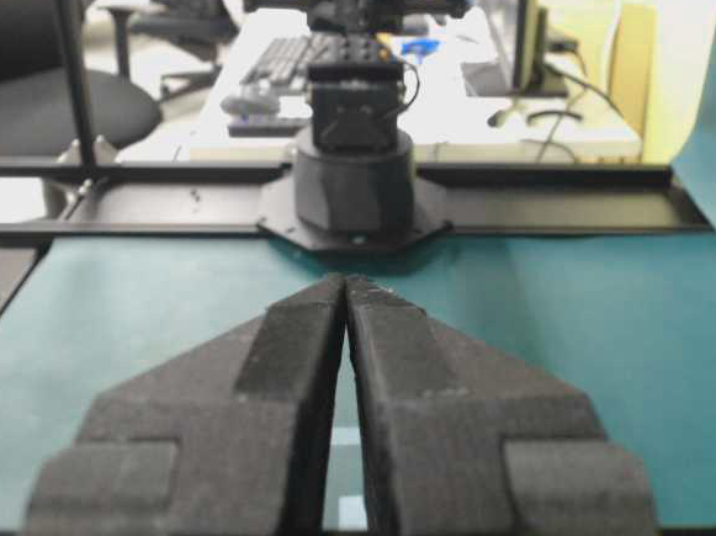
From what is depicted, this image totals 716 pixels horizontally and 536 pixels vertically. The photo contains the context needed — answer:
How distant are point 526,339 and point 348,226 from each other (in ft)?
0.66

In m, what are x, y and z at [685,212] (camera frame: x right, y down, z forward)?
(0.354, -0.060, 0.862)

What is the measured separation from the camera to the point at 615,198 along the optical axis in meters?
0.89

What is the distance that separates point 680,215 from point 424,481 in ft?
2.79

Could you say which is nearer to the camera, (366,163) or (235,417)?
(235,417)

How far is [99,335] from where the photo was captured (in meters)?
0.65

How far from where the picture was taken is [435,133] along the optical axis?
1.09m

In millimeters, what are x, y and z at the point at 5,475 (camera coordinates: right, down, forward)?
(-225, 132, 511)

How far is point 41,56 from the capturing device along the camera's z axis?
209.2 cm

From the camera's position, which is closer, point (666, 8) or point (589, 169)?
point (589, 169)

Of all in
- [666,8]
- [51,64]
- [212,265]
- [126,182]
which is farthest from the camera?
[51,64]

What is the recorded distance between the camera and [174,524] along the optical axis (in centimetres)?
7.9

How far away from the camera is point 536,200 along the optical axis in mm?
880

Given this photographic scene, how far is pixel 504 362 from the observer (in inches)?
3.94

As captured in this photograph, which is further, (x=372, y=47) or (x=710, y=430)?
(x=372, y=47)

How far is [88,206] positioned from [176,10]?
1.79 metres

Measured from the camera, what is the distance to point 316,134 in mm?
709

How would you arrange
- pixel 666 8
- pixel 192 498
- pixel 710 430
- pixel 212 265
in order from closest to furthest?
pixel 192 498 → pixel 710 430 → pixel 212 265 → pixel 666 8

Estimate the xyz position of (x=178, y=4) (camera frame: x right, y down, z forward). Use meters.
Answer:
(-0.551, -0.808, 2.459)

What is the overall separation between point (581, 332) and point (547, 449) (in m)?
0.61

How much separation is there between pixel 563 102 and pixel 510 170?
0.37m

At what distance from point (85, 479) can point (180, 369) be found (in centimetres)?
2.1

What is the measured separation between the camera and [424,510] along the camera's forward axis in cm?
7.7
